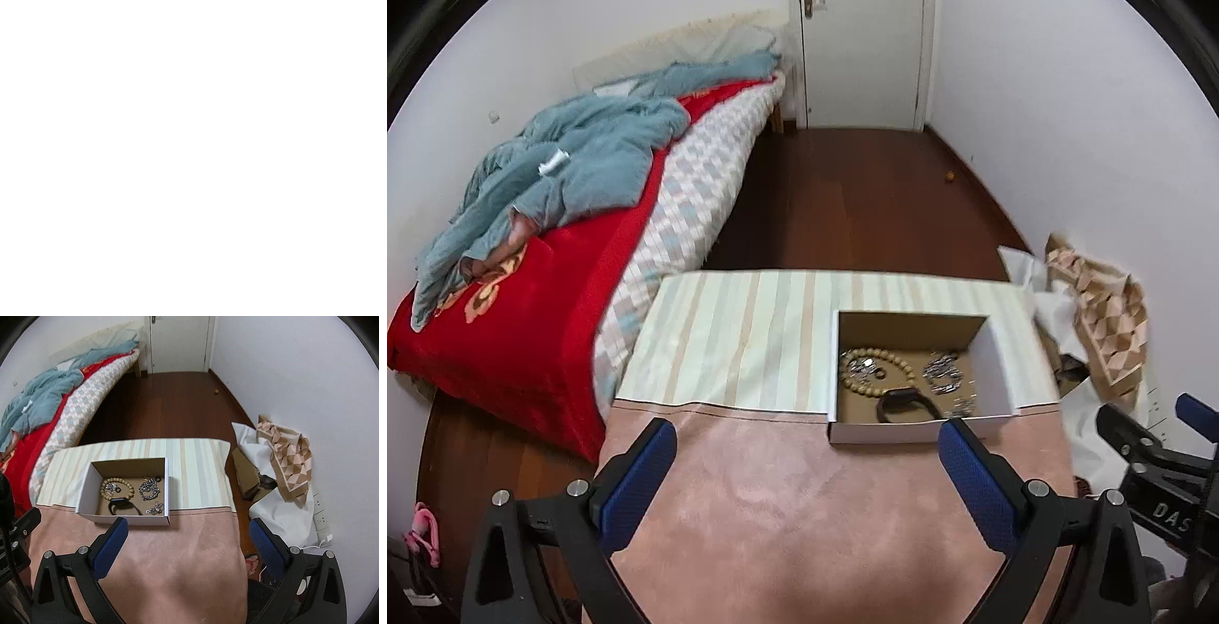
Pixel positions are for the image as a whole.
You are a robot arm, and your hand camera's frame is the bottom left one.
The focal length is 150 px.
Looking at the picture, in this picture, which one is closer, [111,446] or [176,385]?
[111,446]

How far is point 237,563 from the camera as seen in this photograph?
24.4 centimetres

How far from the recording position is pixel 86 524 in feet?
0.853

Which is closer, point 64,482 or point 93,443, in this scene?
point 64,482

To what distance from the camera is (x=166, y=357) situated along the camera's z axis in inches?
61.13

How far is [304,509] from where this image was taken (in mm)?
524

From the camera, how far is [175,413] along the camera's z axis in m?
1.173

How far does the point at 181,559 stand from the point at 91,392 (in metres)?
0.869

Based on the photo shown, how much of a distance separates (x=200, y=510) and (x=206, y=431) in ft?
2.905

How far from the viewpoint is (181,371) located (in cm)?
179.5

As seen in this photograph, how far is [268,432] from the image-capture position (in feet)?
2.341

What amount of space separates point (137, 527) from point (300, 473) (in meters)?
0.648

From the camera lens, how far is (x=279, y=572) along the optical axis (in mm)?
59

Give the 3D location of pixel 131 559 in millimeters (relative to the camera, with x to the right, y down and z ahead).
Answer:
(-111, 159, 237)

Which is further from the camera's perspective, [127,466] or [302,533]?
[302,533]

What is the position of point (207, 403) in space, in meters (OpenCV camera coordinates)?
(0.185, -0.725, 1.300)

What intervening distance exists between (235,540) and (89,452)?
0.458 metres

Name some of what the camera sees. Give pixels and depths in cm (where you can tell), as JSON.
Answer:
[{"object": "striped cloth", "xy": [196, 470], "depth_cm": 35.1}, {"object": "black watch band", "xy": [122, 503]}, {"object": "pink cloth", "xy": [170, 553], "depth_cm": 25.1}, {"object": "open white cardboard box", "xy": [86, 486], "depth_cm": 24.6}, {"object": "patterned cloth", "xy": [289, 455], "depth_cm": 56.9}, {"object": "wooden bead bracelet", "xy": [111, 480]}]
